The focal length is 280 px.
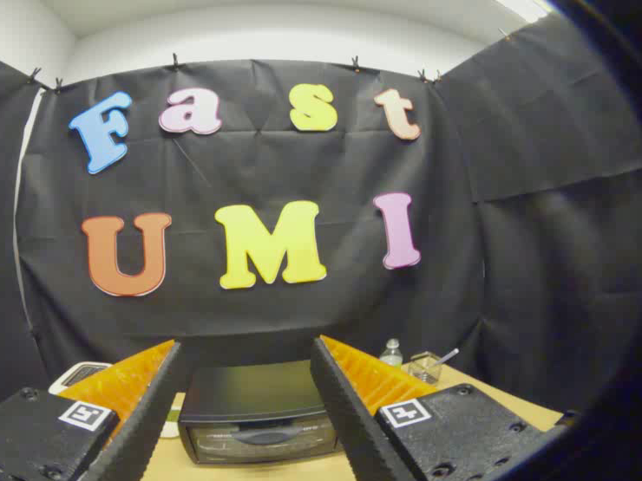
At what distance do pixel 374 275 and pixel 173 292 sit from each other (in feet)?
2.175

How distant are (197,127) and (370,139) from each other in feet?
2.118

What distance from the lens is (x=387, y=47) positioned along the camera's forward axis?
1.186 metres

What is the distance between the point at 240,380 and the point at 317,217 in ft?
2.026

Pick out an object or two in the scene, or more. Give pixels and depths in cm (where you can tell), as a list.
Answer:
- white gadget (78,373): 38.6 cm
- glass cup (426,365)
- black boxy toaster oven (254,420): 35.2 cm
- small clear bottle (392,353)

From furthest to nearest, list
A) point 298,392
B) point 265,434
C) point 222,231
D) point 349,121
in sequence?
point 349,121
point 222,231
point 298,392
point 265,434

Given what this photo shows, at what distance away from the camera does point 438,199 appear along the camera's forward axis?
43.15 inches

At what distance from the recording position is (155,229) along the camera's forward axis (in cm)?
74.0

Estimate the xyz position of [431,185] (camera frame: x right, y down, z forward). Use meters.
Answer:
(0.476, -0.249, 1.088)

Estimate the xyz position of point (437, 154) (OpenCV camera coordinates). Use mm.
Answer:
(547, -420, 1121)

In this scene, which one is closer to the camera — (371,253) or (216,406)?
(216,406)

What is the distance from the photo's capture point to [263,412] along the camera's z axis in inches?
15.10

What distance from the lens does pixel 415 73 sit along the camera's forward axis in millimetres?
1207

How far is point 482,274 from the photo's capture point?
3.771 feet

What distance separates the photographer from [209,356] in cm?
75.3

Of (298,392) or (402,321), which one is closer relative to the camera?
(298,392)

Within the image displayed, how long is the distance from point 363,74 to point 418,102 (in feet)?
0.995

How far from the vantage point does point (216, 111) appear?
2.711 ft
